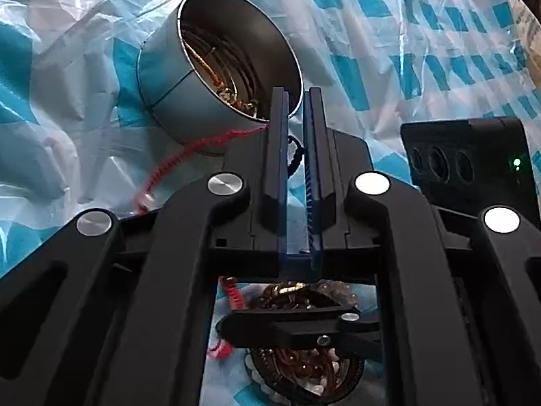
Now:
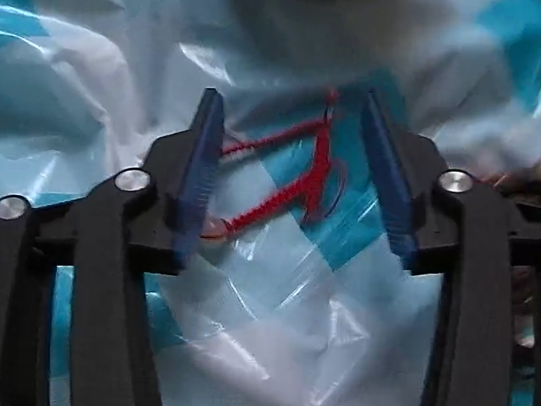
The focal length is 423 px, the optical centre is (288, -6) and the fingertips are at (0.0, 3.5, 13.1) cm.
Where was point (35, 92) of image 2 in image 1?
[24, 158]
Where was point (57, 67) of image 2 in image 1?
[46, 149]
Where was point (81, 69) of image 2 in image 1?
[57, 154]
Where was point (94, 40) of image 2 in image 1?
[62, 135]
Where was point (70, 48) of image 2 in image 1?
[52, 138]
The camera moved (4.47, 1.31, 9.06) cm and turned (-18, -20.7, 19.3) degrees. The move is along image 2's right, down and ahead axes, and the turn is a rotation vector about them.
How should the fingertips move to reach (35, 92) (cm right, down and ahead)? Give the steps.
In image 1: (24, 158)
Lens distortion: significant, but it mostly cancels in the depth
With the camera's turn undone = (24, 158) rotated by (18, 20.7, -19.3) degrees = (248, 48)
Parallax in x = 248 - 35 = 213 px
Pixels from centre = 248 - 288 = -40 px
Depth = (focal length · move right - pixels from centre · move ahead) / parallax = (423 · 4.47 - (-40) · 9.06) / 213 = (1890.81 - (-362.4)) / 213 = 2253.21 / 213 = 10.6 cm
Right of the camera ≈ -7.5 cm
Down from the camera ≈ 2.9 cm
From the fingertips = (right, down, depth) - fingertips = (-7.5, 2.9, 10.6) - (0.0, 3.5, 13.1) = (-7.5, -0.6, -2.5) cm
Between the fingers? no
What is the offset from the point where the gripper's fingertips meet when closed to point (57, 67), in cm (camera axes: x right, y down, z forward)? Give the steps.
In image 1: (46, 149)
Lens distortion: significant, but it mostly cancels in the depth
With the camera's turn undone = (46, 149) rotated by (18, 20.7, -19.3) degrees = (261, 37)
Parallax in x = 261 - 57 = 204 px
Pixels from centre = 261 - 288 = -27 px
Depth = (focal length · move right - pixels from centre · move ahead) / parallax = (423 · 4.47 - (-27) · 9.06) / 204 = (1890.81 - (-244.62)) / 204 = 2135.43 / 204 = 10.5 cm
Right of the camera ≈ -6.5 cm
Down from the camera ≈ 2.0 cm
From the fingertips = (right, down, depth) - fingertips = (-6.5, 2.0, 10.5) - (0.0, 3.5, 13.1) = (-6.5, -1.5, -2.6) cm
Between the fingers? no
